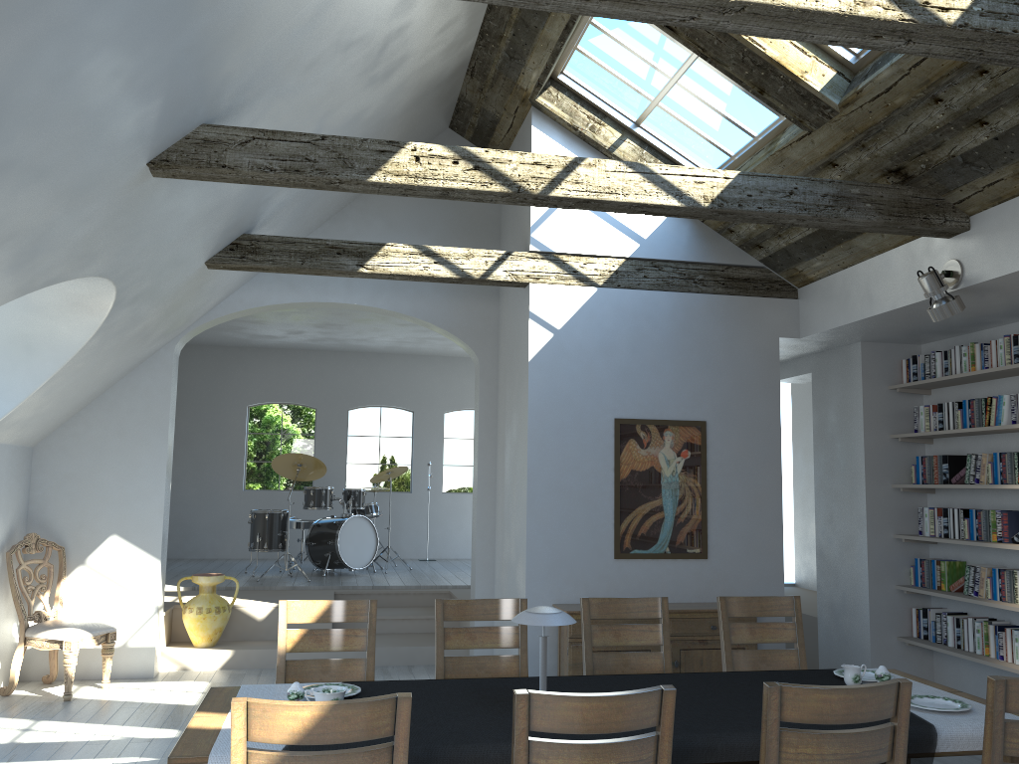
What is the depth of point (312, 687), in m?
3.438
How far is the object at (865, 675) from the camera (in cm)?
390.3
